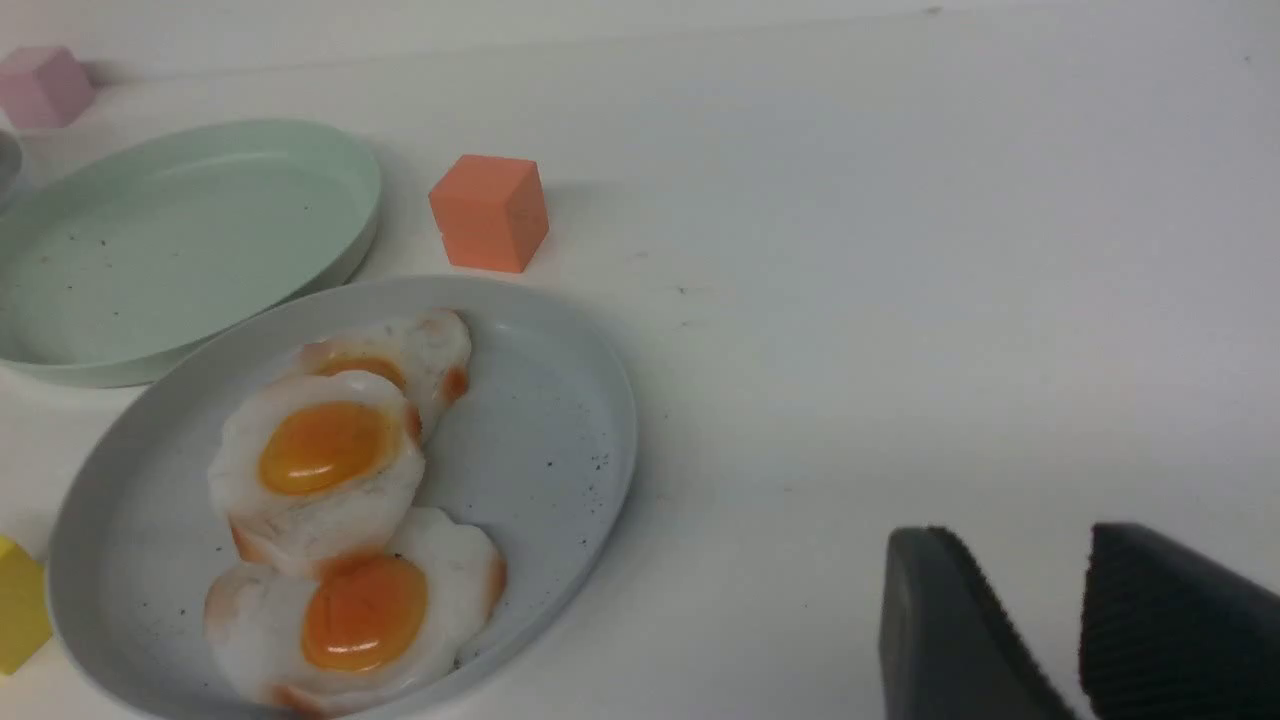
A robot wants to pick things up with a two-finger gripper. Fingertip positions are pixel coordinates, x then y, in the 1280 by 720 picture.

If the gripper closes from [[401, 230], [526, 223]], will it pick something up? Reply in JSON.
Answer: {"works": false, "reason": "finger_hits_object"}

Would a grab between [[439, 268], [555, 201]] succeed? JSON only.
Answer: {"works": true}

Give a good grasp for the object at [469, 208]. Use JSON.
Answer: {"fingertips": [[424, 219], [577, 240]]}

